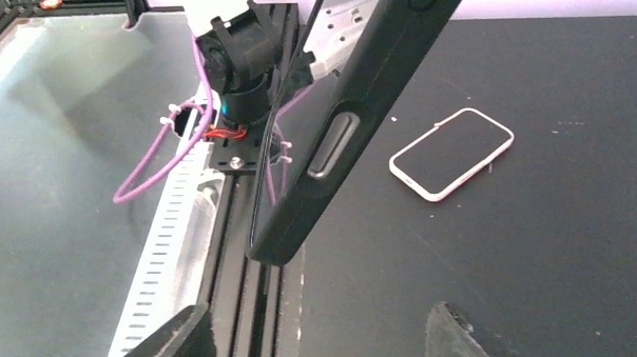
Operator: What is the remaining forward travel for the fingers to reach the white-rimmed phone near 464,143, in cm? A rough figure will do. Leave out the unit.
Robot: 40
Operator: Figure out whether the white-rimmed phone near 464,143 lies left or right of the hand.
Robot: right
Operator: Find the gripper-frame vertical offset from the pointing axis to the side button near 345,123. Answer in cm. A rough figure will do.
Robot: up 5
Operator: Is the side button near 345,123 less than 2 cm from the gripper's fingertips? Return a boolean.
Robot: false
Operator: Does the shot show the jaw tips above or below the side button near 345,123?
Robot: below
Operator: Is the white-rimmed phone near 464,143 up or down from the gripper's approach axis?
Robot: down
